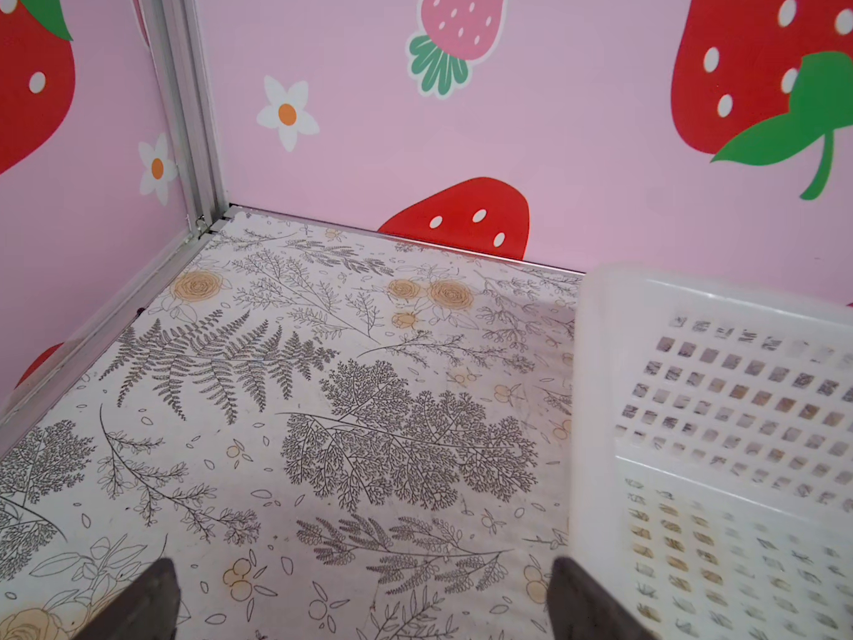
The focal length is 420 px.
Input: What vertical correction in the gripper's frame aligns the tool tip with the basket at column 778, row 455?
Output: 7.0 centimetres down
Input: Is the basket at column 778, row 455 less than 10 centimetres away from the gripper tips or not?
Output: no
